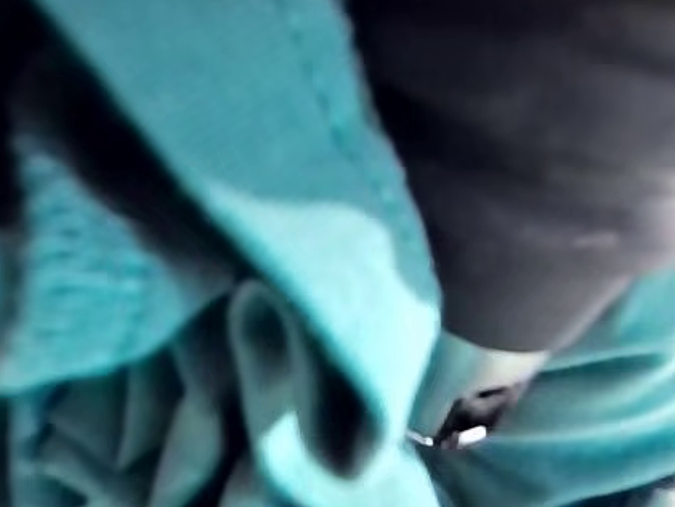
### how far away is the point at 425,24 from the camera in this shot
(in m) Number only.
0.053

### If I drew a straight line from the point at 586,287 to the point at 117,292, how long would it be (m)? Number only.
0.058

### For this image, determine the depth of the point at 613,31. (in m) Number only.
0.050

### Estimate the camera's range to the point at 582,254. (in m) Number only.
0.063

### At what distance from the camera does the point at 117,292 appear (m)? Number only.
0.048

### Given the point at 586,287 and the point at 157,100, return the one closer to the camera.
point at 157,100

